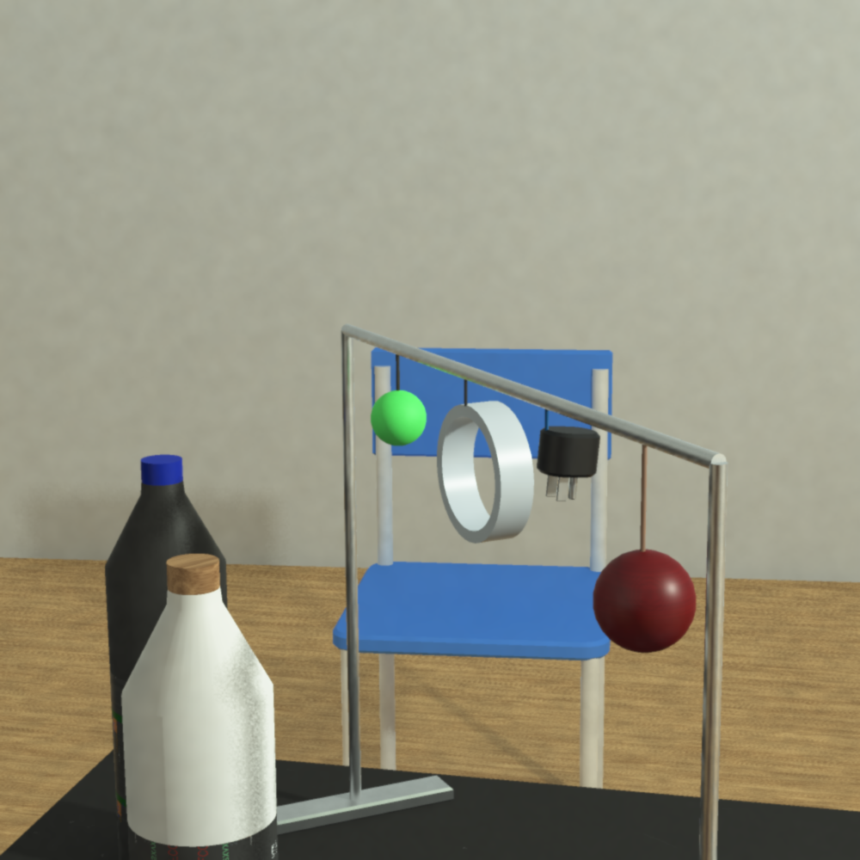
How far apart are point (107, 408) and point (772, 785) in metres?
2.201

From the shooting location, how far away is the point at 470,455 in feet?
3.879

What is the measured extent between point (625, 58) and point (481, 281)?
668 millimetres

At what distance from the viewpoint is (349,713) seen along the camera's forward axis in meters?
1.371

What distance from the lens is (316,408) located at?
4.606 metres

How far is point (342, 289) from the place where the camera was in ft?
14.859

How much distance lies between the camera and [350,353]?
131.0 centimetres

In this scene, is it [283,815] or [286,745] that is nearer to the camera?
[283,815]

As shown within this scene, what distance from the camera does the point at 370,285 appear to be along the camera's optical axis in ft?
14.822

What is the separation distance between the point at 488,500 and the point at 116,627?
3.375m

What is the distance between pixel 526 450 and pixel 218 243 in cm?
352.7

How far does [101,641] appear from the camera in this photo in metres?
4.101

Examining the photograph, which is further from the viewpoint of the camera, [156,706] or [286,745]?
[286,745]

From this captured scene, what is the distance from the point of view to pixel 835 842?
1.332 meters

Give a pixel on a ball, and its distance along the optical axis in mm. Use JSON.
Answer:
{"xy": [398, 418], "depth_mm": 1216}

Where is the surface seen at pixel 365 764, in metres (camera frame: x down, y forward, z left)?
(0.652, 3.376, 0.125)

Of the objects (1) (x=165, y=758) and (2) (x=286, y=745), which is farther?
(2) (x=286, y=745)

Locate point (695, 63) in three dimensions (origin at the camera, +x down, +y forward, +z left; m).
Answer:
(-0.911, 4.297, -0.659)
